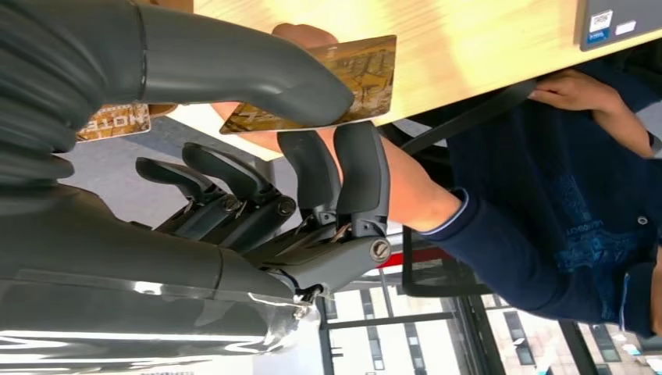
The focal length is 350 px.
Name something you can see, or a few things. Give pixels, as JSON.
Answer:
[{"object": "gold card", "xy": [370, 76]}]

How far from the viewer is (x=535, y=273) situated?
0.496 meters

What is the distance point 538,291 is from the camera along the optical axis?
50.1 cm

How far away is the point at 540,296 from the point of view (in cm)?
50.4

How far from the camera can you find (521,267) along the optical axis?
1.595 ft

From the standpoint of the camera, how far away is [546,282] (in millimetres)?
500

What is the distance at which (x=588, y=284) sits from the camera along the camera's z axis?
504 mm
